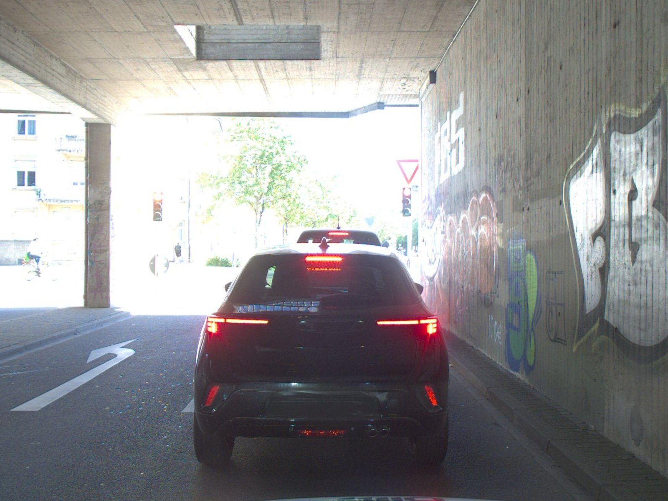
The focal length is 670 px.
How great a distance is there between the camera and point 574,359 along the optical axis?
19.6 feet

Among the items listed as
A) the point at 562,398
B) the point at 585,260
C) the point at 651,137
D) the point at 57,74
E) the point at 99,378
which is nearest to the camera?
the point at 651,137

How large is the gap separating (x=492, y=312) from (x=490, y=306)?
16cm

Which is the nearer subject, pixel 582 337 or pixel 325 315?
pixel 325 315

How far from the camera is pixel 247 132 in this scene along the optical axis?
5429 cm

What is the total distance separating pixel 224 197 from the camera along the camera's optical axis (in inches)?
2298

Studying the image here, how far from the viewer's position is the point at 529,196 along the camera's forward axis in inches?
289

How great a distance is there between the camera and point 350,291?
14.5 feet

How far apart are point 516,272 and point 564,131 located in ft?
6.81

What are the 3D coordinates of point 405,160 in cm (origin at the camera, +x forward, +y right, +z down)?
(1963, 208, -252)

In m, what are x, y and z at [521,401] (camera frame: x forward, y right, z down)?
(6.60, 1.85, 1.42)

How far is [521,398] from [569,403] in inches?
26.4

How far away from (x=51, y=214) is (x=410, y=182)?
3554 centimetres

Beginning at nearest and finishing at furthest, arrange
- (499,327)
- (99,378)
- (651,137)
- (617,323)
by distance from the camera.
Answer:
1. (651,137)
2. (617,323)
3. (99,378)
4. (499,327)

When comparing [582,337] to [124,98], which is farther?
[124,98]

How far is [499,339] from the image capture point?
8660mm

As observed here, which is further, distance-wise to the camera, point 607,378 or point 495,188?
point 495,188

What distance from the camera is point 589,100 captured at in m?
5.71

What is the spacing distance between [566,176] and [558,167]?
0.22 m

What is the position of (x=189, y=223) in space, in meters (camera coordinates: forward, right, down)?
(60.82, -12.96, -2.27)

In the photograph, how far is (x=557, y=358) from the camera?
6.42m

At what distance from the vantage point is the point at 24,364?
8.68 meters

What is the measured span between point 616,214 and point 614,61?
3.78 ft
